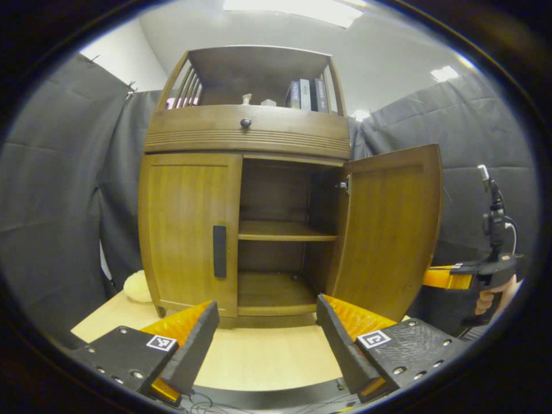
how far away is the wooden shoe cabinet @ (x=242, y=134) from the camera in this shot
About 43.8 centimeters
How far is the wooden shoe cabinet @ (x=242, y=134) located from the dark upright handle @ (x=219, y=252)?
About 34.1 centimeters
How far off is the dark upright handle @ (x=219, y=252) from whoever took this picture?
About 41.5 centimeters
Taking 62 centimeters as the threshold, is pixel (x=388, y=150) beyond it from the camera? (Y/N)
Y
